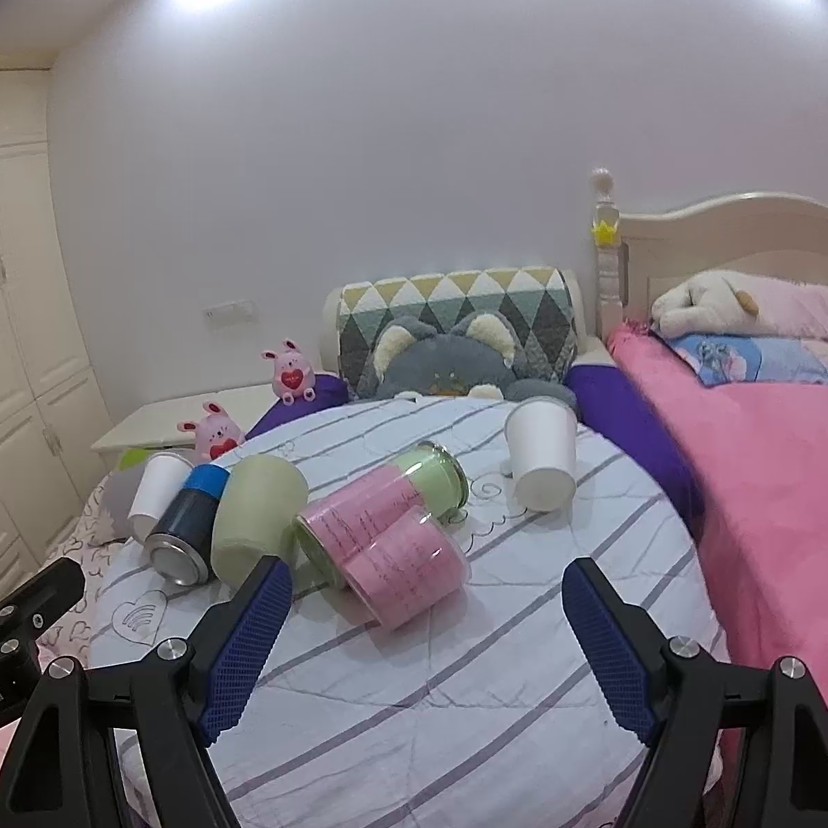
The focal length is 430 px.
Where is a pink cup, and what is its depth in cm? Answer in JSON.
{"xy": [411, 566], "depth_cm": 25.3}
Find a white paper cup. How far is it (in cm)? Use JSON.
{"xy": [541, 430], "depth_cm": 35.4}
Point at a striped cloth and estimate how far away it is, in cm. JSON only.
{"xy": [453, 740], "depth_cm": 19.0}
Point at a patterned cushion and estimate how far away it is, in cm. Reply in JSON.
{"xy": [534, 299], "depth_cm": 105.4}
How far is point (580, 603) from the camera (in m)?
0.10
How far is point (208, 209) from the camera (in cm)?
115.2
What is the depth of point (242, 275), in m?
1.28
